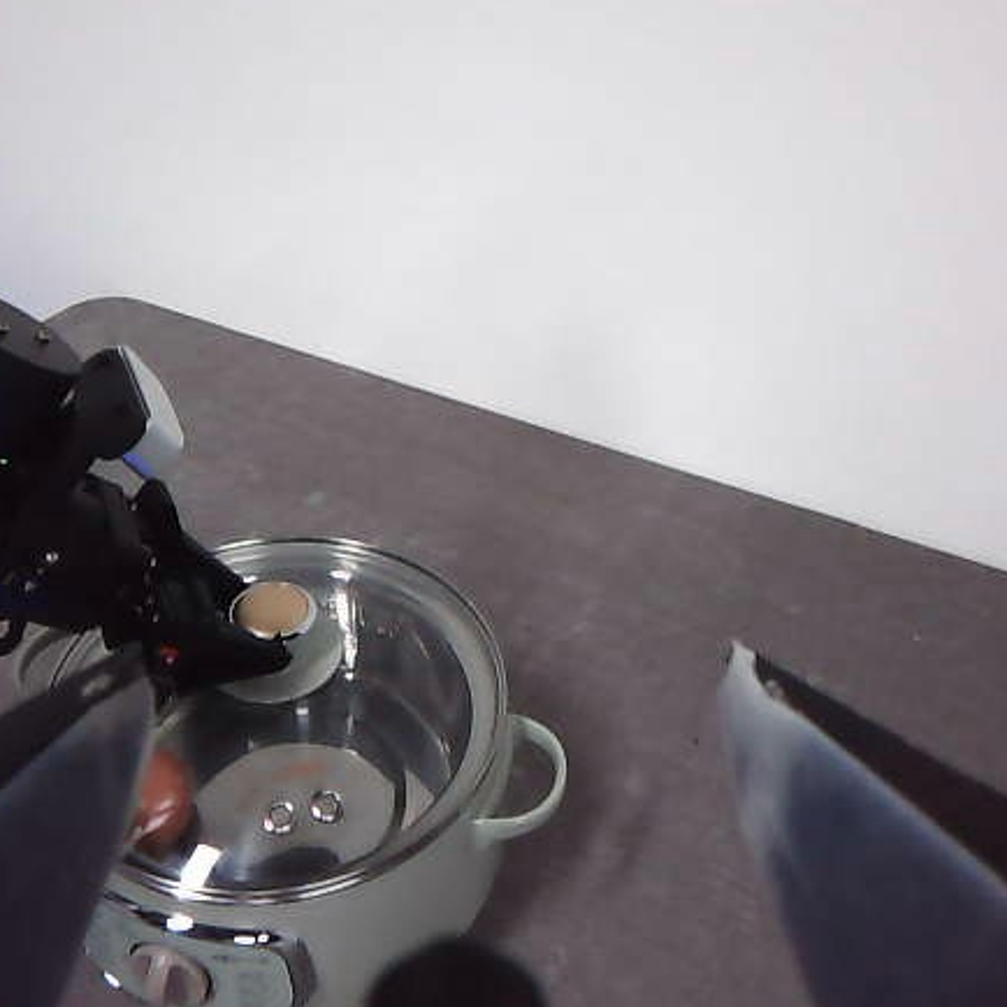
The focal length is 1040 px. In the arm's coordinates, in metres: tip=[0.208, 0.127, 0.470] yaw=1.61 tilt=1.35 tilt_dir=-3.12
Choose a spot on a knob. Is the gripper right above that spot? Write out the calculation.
Knob: at (170, 977)
Where the gripper would land: below the picture
Offset right in the picture ≈ -0.092 m
Offset up in the picture ≈ 0.164 m
Picture right, in the arm's axes = (cos(yaw), sin(yaw)) = (cos(1.61), sin(1.61)) = (-0.039, 0.999)
Picture up, in the arm's axes = (-sin(yaw), cos(yaw)) = (-0.999, -0.039)
Move = offset right × picture right + offset up × picture up = -0.092 × (-0.039, 0.999) + 0.164 × (-0.999, -0.039) = (-0.160, -0.098) m
New position = tip + move = (0.208, 0.127) + (-0.160, -0.098) = (0.048, 0.029) m
Distance to move = √((-0.160)² + (-0.098)²) = 0.188 m
Lined up (within 0.02 m)? 0.188 ≥ 0.02, so no
